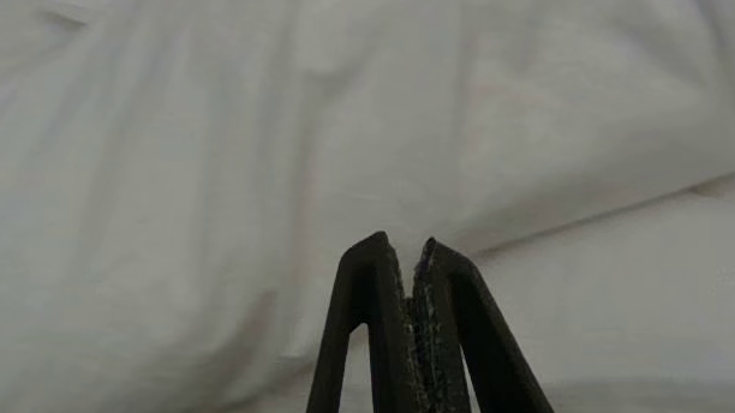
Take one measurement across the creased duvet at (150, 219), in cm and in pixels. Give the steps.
True span ≈ 23.3 cm
Edge pixels: (63, 43), (240, 400)
Apparent span = √((240 - 63)² + (400 - 43)²) = 398 px
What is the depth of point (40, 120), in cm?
42.3
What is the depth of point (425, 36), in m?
0.40
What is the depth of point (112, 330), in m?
0.38
